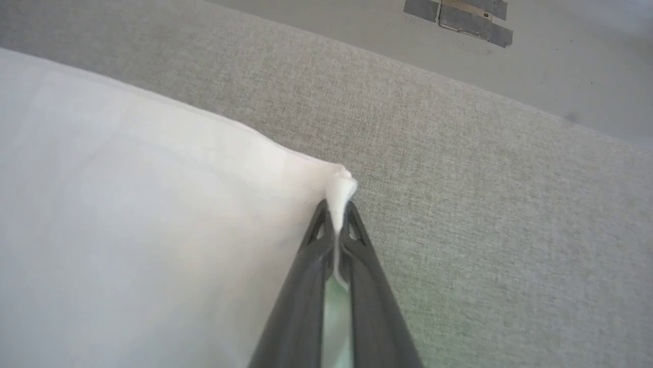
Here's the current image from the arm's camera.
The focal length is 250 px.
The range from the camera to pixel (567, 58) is 0.537 m.
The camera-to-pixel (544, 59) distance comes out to 0.529 m.
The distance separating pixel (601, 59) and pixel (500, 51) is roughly 0.275 m.
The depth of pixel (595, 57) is 0.545 m.
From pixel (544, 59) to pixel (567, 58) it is 0.066 m.
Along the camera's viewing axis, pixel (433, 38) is 0.508 m out.
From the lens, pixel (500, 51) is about 0.520 m away.
